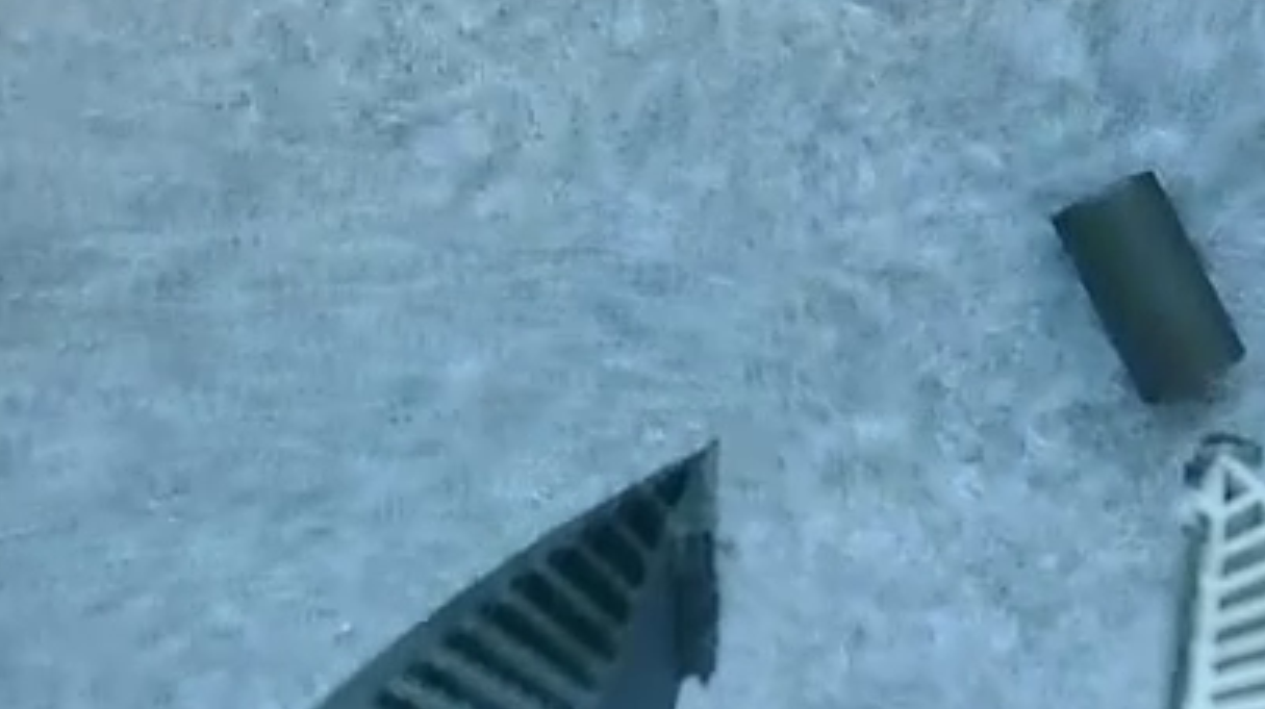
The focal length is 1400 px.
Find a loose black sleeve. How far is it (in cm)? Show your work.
Pixel: (1144, 288)
Edges: (1099, 321), (1205, 266)
Size in pixels = sqrt((1205 - 1099)^2 + (321 - 266)^2) = 119 px
True size: about 1.8 cm
Depth = focal length * true size / size in pixels = 1400 * 1.8 / 119 = 21.2 cm
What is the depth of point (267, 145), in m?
0.260
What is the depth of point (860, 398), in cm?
24.0
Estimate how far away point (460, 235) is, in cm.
25.3
